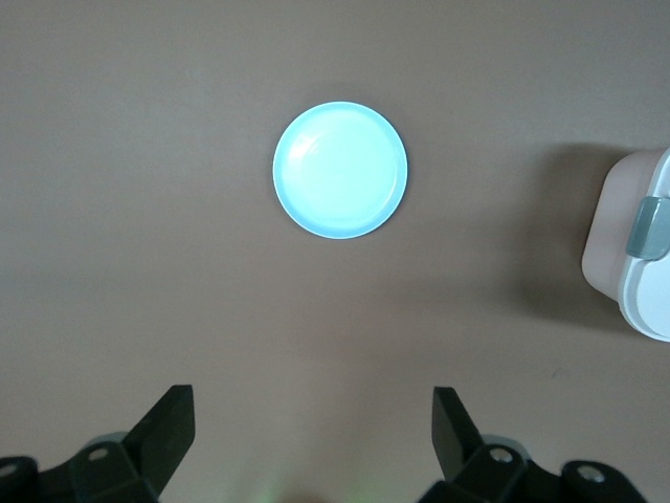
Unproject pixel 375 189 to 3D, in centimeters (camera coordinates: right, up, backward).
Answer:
(5.2, 9.4, -57.0)

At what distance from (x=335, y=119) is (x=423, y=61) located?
0.140 m

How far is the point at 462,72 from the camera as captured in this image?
21.26 inches

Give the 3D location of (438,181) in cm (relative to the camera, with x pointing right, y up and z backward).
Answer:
(14.0, 10.4, -57.0)

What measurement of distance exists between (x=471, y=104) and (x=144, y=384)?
65.3 cm

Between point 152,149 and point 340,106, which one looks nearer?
point 340,106

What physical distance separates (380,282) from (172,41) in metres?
0.444

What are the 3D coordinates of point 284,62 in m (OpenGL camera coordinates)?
(-0.074, 0.263, -0.549)

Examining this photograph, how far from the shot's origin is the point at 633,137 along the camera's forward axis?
54.5cm

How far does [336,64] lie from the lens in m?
0.546

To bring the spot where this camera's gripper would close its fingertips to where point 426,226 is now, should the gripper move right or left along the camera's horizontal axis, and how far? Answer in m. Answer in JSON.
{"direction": "right", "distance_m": 0.137}

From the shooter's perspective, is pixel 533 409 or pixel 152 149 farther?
pixel 533 409

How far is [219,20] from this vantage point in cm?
54.2

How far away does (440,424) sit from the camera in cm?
13.9

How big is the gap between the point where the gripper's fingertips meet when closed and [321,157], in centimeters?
44.8

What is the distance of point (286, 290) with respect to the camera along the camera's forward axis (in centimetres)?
61.2

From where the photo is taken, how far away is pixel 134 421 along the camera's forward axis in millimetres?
669

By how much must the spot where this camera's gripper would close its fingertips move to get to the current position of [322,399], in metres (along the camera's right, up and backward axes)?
(-0.014, -0.166, -0.480)

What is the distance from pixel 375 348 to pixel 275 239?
0.224 metres

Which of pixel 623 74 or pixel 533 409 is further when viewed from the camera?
pixel 533 409

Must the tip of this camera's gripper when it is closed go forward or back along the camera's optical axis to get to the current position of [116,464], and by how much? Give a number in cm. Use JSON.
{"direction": "back", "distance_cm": 6.4}

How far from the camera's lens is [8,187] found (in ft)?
1.970

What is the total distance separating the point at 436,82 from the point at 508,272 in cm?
28.7

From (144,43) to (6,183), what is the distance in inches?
11.72

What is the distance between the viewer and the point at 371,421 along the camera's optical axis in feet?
2.123
